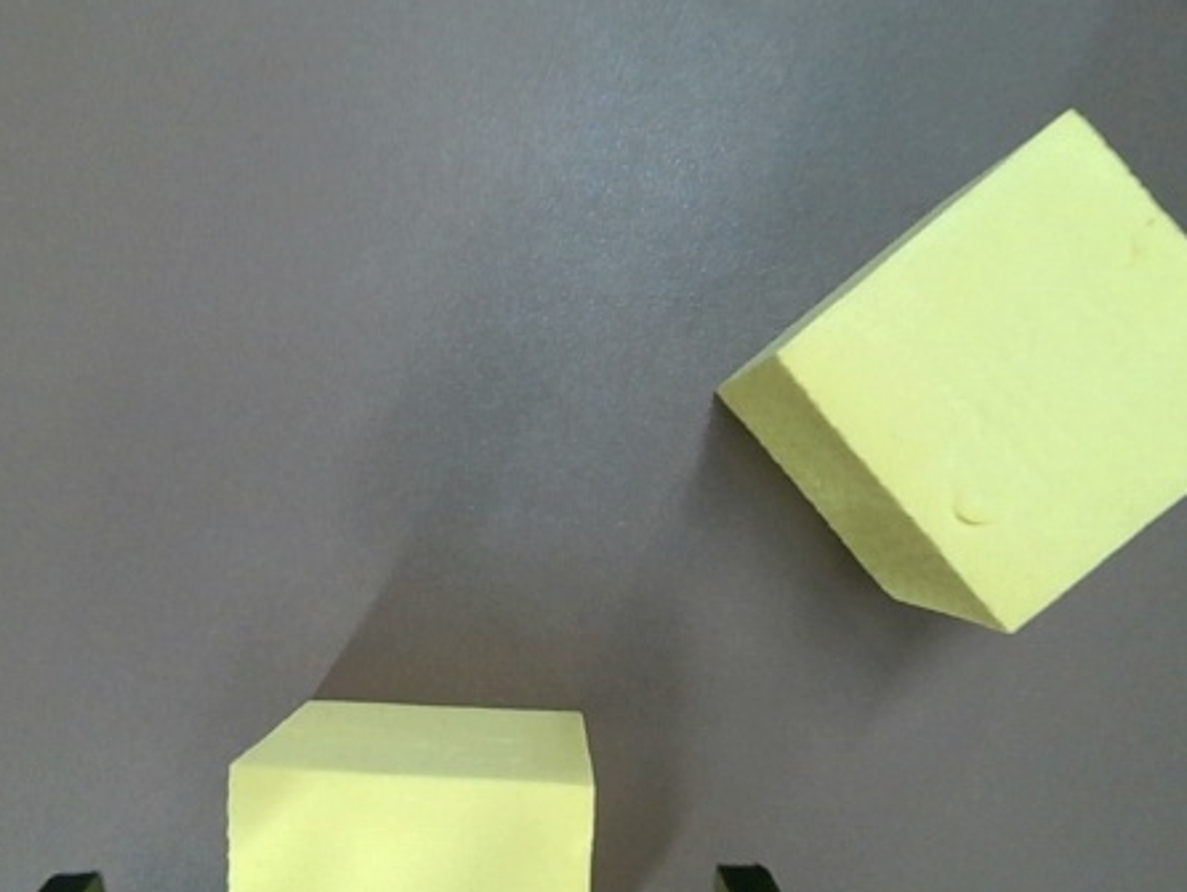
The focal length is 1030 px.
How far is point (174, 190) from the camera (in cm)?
23.4
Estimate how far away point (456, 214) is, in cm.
23.0
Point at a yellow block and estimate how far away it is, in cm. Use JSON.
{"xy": [1039, 371], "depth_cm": 16.5}
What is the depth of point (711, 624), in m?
0.227
